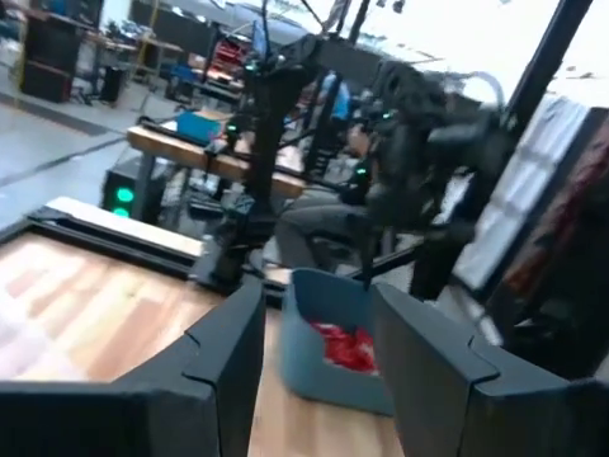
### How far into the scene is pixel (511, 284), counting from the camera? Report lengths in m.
2.89

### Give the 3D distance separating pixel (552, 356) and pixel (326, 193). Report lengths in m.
1.35

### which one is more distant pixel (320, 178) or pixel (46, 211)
pixel (320, 178)

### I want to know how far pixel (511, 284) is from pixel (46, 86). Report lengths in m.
5.34

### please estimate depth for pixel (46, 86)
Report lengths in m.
4.77

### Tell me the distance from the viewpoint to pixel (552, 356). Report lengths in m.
0.80

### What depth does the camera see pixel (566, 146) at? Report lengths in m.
3.02

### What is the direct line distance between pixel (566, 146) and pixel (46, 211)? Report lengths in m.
3.31

